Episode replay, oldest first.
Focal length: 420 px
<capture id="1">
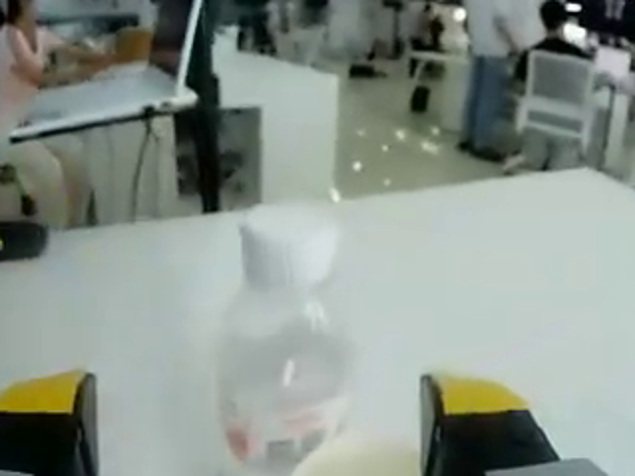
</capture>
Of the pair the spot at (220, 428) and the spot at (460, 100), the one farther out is the spot at (460, 100).
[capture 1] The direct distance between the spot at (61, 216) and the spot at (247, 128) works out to 0.93 metres.
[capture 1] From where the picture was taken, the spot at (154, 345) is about 0.32 metres away.
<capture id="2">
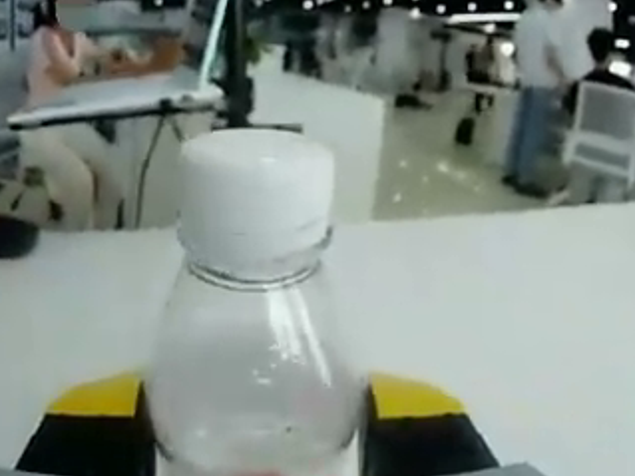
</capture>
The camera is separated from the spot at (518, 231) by 0.52 metres.
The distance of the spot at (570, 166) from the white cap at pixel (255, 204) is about 2.70 metres.
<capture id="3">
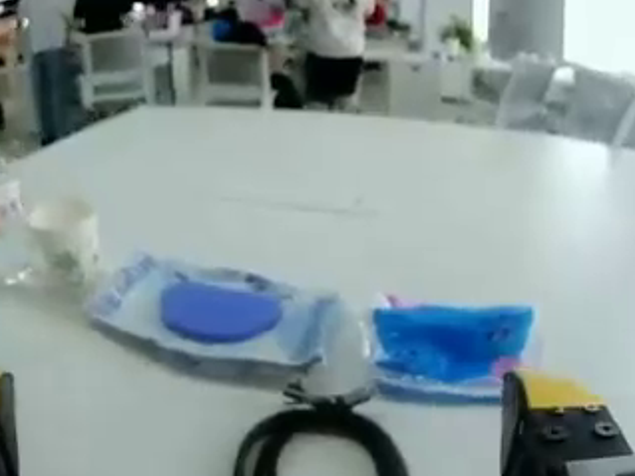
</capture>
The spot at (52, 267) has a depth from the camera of 0.35 metres.
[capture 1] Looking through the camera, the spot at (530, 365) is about 0.32 metres away.
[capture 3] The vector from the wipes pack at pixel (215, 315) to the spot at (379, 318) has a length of 0.13 metres.
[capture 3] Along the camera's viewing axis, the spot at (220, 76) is 2.51 metres out.
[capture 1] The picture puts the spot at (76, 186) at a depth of 1.54 metres.
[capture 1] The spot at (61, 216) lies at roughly 1.48 metres from the camera.
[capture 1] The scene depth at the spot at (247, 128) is 1.90 metres.
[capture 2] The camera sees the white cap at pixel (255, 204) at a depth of 0.07 metres.
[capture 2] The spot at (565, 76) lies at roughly 2.57 metres from the camera.
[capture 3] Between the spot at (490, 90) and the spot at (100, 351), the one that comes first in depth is the spot at (100, 351).
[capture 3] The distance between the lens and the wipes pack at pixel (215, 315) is 0.34 metres.
